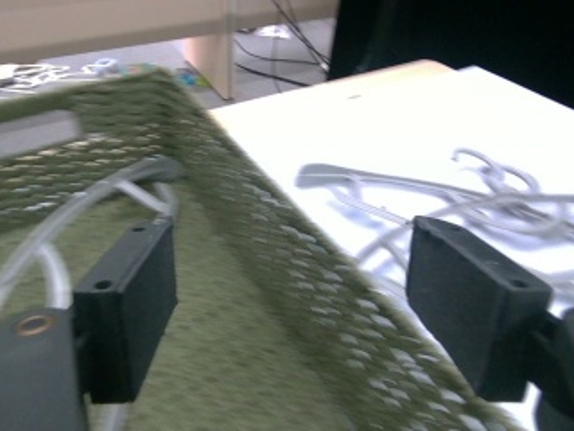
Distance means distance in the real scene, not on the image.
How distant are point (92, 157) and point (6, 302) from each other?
0.148 meters

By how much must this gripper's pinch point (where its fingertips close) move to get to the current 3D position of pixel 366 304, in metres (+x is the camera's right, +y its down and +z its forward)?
(0.038, 0.037, 0.085)

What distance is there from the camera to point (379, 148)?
19.77 inches

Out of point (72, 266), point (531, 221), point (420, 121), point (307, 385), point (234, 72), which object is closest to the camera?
point (307, 385)

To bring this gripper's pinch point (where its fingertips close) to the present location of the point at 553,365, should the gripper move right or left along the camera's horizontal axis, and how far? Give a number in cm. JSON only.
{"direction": "right", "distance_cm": 4.1}

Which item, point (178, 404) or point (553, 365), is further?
point (178, 404)

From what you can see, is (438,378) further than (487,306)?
Yes

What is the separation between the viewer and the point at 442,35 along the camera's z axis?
4.435 ft

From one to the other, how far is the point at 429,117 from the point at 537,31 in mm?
773

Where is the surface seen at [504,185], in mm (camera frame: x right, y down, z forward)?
(251, -34, 465)

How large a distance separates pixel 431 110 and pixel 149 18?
4.385ft

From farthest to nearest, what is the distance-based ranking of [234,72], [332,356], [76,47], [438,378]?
[234,72] → [76,47] → [332,356] → [438,378]

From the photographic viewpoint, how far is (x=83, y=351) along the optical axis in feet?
0.212

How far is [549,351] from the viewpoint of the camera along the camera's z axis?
0.067 meters

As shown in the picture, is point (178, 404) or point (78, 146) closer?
point (178, 404)

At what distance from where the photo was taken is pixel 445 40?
1.349 m

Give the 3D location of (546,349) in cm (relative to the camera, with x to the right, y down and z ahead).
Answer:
(4.4, 2.3, 6.8)

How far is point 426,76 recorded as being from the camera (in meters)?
0.708

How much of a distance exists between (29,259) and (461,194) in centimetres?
42.8

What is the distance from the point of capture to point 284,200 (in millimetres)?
235

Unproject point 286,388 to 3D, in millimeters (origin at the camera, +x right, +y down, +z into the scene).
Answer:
(-1, 118, 265)

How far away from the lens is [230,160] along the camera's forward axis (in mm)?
284

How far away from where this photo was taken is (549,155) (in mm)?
524

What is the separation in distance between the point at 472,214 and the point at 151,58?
7.133 feet

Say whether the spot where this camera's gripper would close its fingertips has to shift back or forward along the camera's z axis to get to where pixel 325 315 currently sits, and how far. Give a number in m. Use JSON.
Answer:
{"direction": "forward", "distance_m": 0.124}

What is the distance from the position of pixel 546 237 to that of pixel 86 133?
459mm

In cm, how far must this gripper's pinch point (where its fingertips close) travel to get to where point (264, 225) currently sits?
15.6
